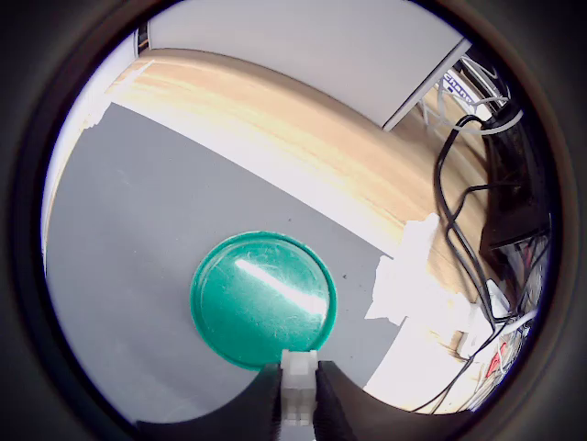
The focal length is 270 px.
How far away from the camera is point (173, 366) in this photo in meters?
0.125

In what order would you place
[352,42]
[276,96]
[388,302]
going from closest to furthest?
1. [352,42]
2. [388,302]
3. [276,96]

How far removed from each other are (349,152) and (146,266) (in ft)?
0.529

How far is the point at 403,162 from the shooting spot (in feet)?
0.601

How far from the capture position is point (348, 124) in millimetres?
182

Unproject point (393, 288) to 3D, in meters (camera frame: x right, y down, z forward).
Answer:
(0.066, 0.040, 0.160)

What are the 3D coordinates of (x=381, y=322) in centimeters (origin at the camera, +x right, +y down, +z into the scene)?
(5.6, 6.3, 15.4)

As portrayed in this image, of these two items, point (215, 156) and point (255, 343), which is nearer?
point (255, 343)

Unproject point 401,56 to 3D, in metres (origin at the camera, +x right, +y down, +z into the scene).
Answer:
(0.065, -0.106, 0.103)

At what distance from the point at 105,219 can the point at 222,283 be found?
0.363ft

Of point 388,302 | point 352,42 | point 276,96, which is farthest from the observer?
point 276,96

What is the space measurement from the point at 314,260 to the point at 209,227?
0.065 m

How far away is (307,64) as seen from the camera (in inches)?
6.25

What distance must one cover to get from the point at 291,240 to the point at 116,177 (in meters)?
0.145

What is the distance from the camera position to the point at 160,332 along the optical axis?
12.9 cm

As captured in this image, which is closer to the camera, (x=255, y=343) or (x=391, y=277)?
(x=255, y=343)

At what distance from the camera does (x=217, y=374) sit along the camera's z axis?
0.426 ft

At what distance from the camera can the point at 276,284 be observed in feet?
0.479

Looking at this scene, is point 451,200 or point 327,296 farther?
point 451,200

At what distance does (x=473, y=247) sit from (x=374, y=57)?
0.184 metres

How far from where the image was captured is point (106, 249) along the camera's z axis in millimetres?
132

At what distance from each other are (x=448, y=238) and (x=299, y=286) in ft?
0.420

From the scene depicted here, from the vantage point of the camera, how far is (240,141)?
0.541 ft
